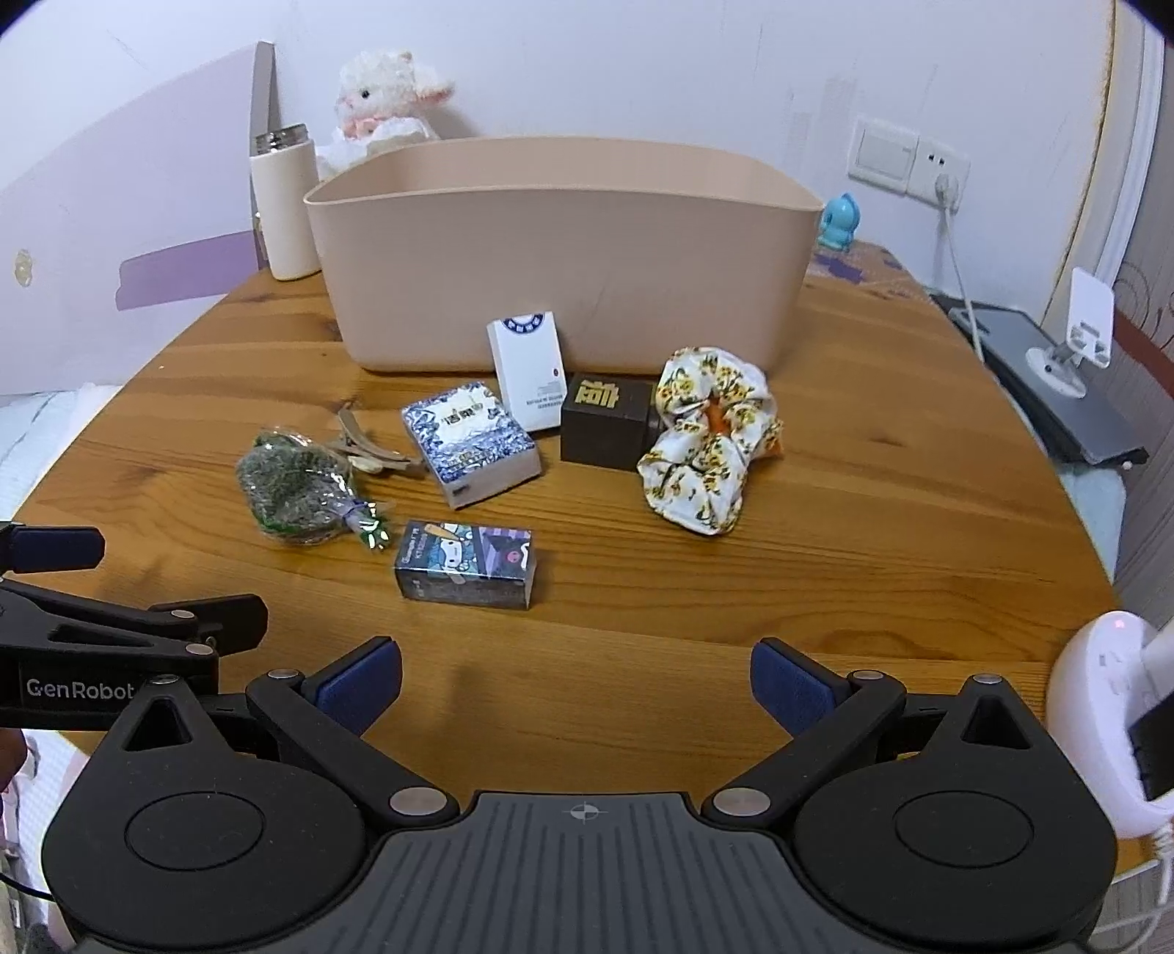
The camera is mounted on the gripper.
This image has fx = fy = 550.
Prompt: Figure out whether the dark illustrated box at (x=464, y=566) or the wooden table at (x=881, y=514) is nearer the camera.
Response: The dark illustrated box.

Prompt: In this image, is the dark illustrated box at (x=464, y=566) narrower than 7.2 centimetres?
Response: Yep

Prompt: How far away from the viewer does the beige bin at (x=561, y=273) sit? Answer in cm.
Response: Its depth is about 26.2 centimetres.

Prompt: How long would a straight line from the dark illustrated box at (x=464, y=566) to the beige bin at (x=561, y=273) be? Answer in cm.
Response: Just about 15.9 centimetres.

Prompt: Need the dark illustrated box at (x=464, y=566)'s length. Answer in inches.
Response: It comes to about 2.1 inches.

